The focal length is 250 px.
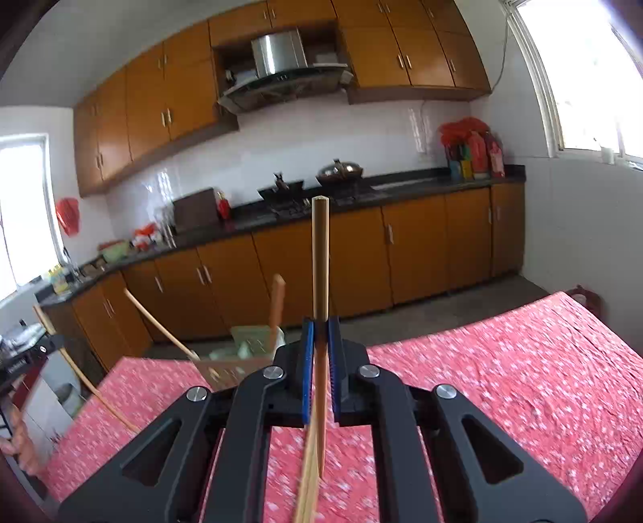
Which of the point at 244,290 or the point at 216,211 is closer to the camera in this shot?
the point at 244,290

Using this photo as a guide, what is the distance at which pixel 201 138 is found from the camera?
1579 millimetres

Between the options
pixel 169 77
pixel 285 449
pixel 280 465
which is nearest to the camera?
pixel 280 465

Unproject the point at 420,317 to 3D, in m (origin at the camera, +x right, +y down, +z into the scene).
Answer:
(0.635, 0.355, 1.467)

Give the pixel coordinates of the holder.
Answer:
[245, 352]

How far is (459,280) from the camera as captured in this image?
151.6cm

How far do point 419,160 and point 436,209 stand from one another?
2.237ft

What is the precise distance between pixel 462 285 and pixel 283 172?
1555mm

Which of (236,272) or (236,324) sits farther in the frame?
(236,324)

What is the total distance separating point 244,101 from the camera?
1385 mm

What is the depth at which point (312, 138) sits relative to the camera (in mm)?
1725

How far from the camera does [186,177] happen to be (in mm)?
1786

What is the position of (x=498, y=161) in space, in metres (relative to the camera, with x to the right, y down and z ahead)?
(1.243, -0.699, 1.305)

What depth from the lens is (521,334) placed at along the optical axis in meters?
0.35

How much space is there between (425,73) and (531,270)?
164.3 cm

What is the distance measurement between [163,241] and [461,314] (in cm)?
228.3

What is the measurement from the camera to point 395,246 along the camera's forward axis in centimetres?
142.5

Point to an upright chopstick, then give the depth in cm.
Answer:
[320, 258], 10.5 cm

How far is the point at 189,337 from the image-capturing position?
1633mm
